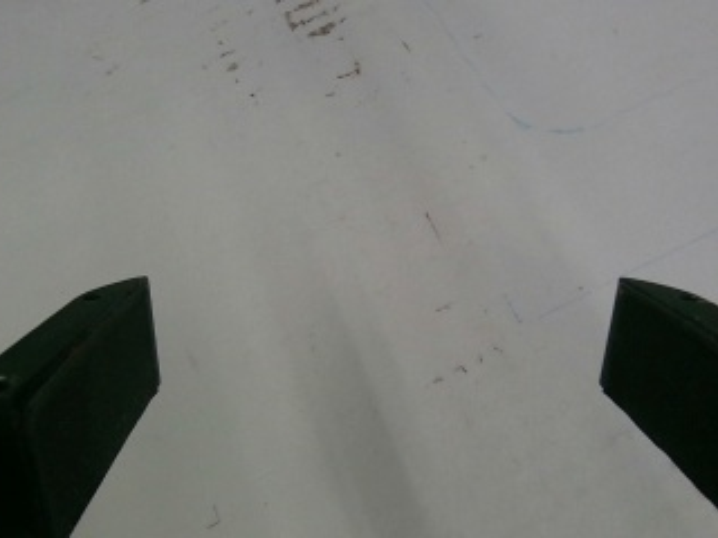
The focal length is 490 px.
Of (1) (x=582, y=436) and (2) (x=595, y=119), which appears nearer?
(1) (x=582, y=436)

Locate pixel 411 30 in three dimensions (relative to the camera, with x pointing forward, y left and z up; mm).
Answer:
(271, -29, 132)

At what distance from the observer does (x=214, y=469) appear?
7.69 inches

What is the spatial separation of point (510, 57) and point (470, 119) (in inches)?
1.84

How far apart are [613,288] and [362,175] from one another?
0.411ft

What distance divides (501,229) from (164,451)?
17.7cm

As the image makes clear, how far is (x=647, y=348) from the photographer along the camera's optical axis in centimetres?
8.6

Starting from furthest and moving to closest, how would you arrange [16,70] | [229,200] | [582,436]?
[16,70] → [229,200] → [582,436]

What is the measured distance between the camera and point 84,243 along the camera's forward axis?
228mm

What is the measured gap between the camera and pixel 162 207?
0.769ft

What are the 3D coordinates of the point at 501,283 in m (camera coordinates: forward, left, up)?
(0.222, -0.064, -0.007)

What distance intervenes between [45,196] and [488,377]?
22.9 cm

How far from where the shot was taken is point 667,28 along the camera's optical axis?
0.889ft

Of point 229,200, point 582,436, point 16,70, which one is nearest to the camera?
point 582,436

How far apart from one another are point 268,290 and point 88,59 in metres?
0.174

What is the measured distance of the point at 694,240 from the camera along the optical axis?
230 mm

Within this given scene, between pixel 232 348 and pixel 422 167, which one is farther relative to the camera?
pixel 422 167

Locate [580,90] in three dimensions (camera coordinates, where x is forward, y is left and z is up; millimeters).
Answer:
(257, -114, 92)

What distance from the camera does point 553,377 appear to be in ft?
0.684

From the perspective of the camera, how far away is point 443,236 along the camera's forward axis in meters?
0.230

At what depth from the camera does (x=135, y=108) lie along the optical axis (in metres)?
0.254

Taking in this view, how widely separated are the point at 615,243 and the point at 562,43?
0.383 ft
